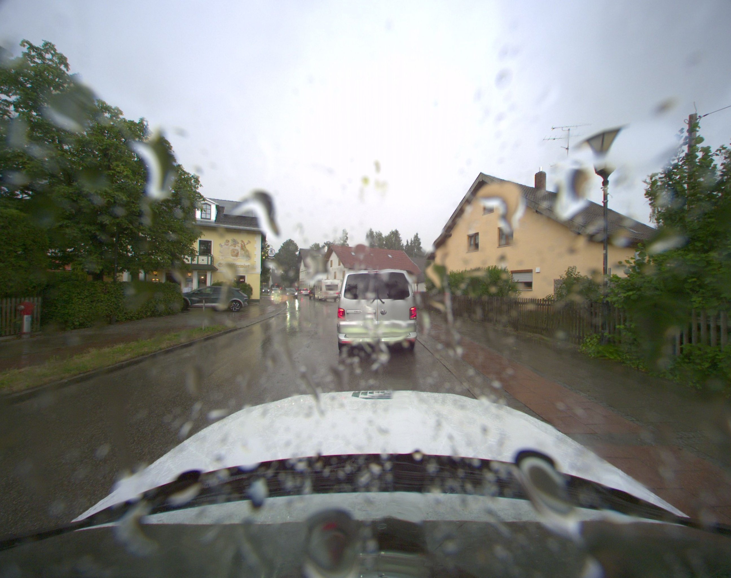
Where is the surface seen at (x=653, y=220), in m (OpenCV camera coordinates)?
(4.91, -1.14, 4.75)

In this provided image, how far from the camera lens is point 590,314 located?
593cm

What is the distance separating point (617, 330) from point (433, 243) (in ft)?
55.0

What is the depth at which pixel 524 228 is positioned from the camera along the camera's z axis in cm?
1504

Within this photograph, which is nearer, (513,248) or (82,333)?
(82,333)

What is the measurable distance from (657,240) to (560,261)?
949cm

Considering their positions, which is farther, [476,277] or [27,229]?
[476,277]

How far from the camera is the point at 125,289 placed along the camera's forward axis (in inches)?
424

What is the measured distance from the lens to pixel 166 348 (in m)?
7.09

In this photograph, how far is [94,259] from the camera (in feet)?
29.8

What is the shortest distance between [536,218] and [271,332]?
46.5 ft

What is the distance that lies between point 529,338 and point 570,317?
1.26 meters

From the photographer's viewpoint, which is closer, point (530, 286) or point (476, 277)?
point (476, 277)

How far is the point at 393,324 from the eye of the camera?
236 inches

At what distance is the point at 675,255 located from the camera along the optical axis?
451 cm

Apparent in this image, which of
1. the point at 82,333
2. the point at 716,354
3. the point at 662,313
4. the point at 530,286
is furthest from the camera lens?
the point at 530,286

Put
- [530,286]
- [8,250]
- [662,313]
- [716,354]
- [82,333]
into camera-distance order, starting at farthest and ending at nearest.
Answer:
[530,286], [82,333], [8,250], [662,313], [716,354]

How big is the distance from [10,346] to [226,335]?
4.87 m

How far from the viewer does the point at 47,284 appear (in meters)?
8.08

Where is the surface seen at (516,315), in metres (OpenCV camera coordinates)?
(4.57, 0.87, 8.59)

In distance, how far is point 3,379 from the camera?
436 cm

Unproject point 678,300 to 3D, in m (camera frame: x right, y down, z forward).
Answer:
(4.98, 0.22, 4.43)

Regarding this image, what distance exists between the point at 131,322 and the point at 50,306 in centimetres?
273
